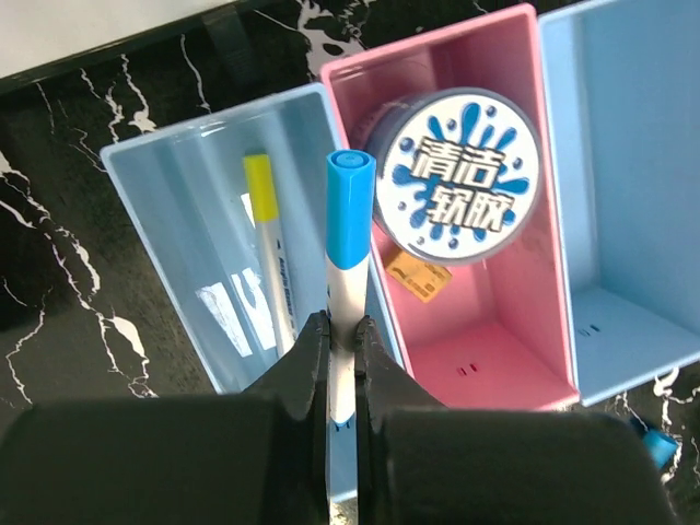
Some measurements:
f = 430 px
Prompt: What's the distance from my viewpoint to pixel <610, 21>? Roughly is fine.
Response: 19 cm.

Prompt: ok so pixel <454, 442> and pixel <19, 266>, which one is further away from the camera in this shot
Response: Pixel <19, 266>.

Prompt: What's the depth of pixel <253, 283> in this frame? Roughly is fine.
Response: 23 cm.

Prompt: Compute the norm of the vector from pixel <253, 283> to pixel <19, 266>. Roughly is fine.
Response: 11 cm.

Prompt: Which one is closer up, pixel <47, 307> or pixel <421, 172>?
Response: Pixel <421, 172>.

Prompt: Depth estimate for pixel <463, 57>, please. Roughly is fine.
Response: 19 cm.

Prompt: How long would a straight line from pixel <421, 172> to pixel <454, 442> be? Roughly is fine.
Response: 12 cm.

